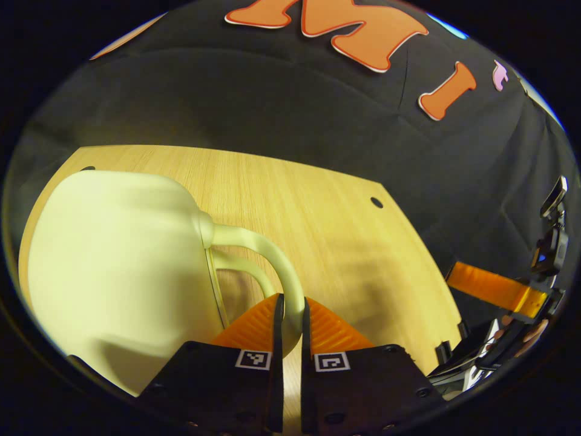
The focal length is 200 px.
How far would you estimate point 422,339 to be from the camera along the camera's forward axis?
0.327 metres

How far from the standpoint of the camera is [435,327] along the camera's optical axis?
359mm

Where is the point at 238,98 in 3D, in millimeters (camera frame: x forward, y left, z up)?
(358, 125, 319)

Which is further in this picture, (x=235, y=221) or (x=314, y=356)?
(x=235, y=221)

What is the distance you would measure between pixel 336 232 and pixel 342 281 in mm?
162

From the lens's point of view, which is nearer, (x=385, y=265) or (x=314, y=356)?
(x=314, y=356)

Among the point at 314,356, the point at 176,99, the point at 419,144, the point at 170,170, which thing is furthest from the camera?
the point at 419,144

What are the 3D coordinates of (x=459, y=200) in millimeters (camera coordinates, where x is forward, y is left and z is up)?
(681, -841, 106)

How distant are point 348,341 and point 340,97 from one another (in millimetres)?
556

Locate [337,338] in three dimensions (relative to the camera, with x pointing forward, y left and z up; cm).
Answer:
(8.4, -2.5, -7.5)

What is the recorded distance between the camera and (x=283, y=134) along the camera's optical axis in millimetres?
500

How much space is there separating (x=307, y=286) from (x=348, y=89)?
560mm

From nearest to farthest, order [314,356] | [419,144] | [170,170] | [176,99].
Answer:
1. [314,356]
2. [176,99]
3. [170,170]
4. [419,144]

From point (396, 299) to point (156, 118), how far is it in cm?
81.7

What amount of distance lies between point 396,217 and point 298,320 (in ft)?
2.244

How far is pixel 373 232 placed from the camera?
563 mm

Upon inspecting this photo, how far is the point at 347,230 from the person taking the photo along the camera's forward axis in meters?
0.534

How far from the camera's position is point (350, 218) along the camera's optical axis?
573 millimetres

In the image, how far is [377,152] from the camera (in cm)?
60.2

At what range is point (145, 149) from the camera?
43.4 cm

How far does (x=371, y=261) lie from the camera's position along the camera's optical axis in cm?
47.8

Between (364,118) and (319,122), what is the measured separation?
14.0cm

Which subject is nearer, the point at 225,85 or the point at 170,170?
the point at 225,85
